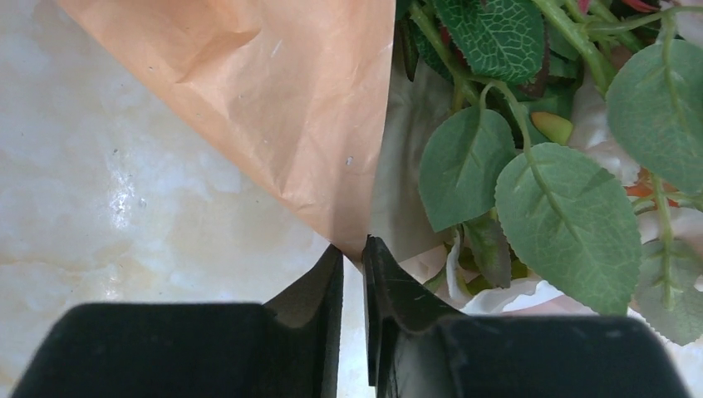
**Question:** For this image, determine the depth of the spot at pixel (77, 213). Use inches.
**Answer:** roughly 6.0in

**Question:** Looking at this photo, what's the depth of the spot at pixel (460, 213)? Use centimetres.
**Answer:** roughly 12.1cm

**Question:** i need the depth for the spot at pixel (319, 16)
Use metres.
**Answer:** roughly 0.100m

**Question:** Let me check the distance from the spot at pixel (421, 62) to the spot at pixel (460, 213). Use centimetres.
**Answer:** roughly 7.6cm

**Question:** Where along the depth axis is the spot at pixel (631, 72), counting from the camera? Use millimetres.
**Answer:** roughly 101mm

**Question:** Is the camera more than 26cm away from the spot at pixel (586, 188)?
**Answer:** no

